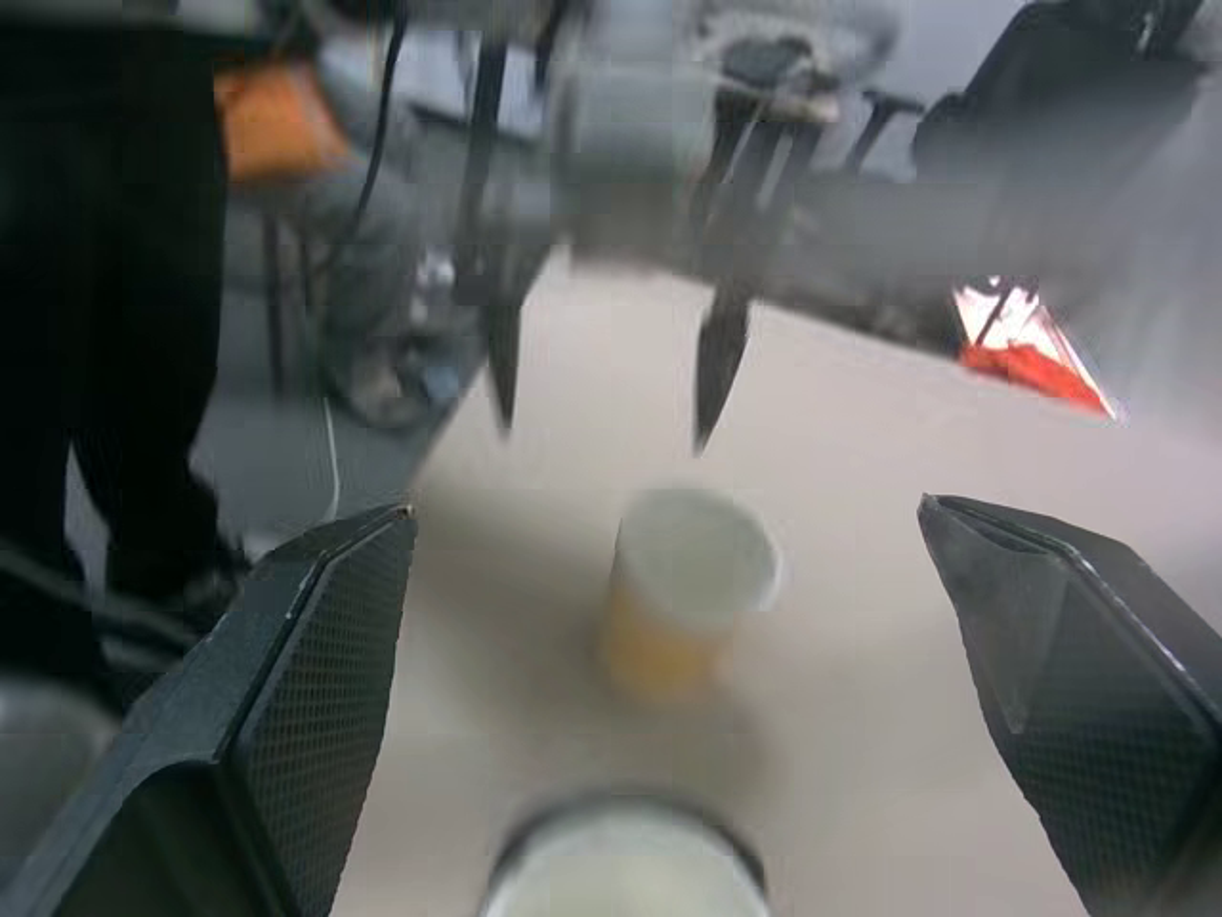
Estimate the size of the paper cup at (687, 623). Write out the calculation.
Real size ≈ 9.8 cm
Edges: (674, 699), (710, 494)
Apparent size = √((710 − 674)² + (699 − 494)²) = 208 px
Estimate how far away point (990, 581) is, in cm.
8.5
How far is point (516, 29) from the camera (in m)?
0.249
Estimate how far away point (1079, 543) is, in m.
0.074
